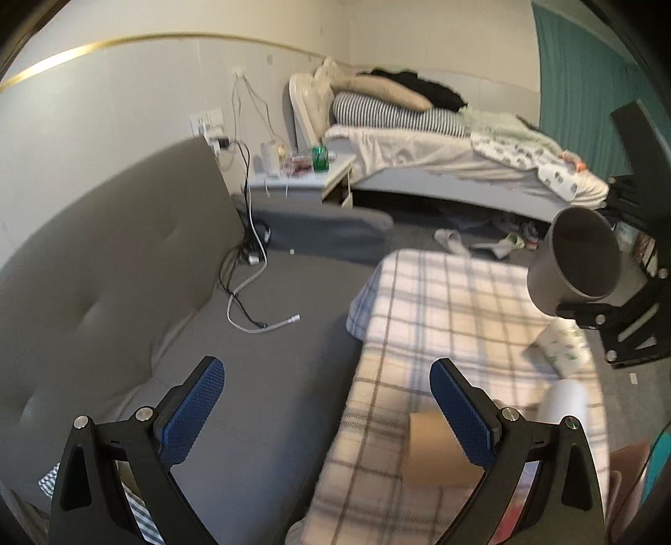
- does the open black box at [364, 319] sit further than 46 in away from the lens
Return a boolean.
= Not in view.
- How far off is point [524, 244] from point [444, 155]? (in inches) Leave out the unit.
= 30.9
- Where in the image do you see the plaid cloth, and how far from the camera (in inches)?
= [457, 319], 13.7 in
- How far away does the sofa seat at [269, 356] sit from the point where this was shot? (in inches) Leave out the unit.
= 22.2
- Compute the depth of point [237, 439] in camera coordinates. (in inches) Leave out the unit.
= 16.5
